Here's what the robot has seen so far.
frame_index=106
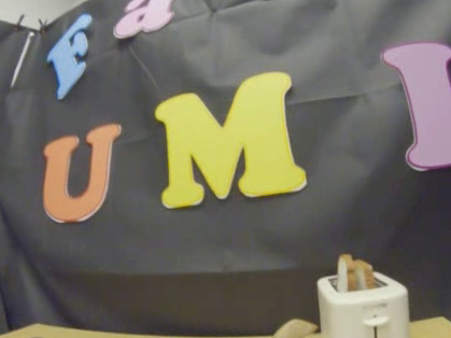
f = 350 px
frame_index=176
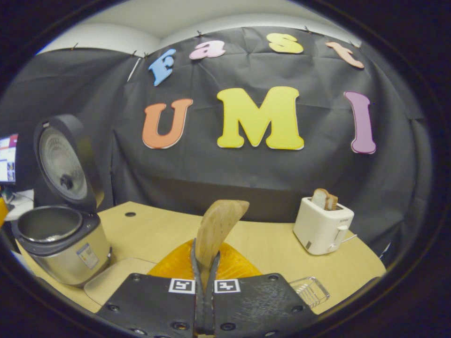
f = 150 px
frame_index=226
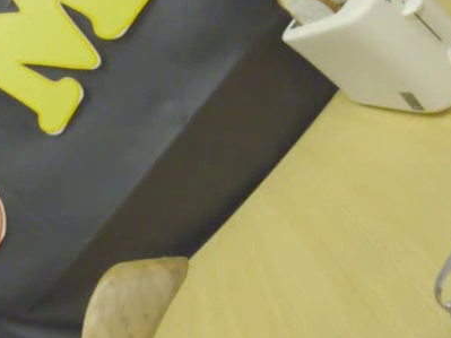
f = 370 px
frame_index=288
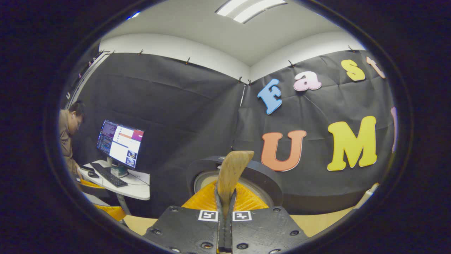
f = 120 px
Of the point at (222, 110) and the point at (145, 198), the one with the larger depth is the point at (222, 110).
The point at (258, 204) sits 3.0 inches from the camera.
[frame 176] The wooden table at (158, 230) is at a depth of 19.2 inches.
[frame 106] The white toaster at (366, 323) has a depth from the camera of 16.0 inches.
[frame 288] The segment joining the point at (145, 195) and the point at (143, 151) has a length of 21.9 inches.
